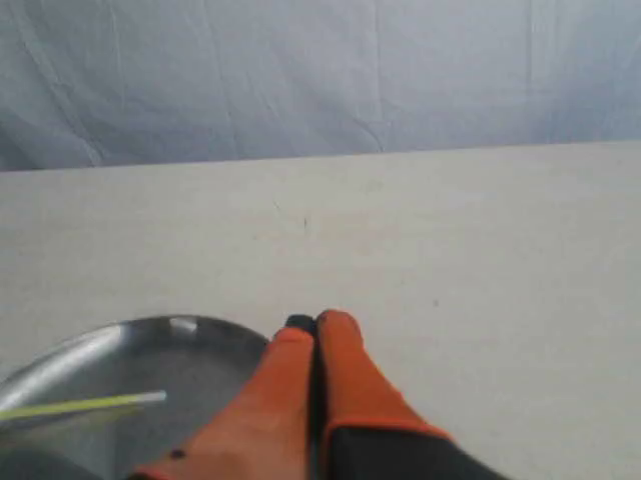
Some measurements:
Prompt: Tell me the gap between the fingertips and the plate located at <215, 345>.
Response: 11.4 inches

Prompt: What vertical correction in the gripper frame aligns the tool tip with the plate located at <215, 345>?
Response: down by 6.2 inches

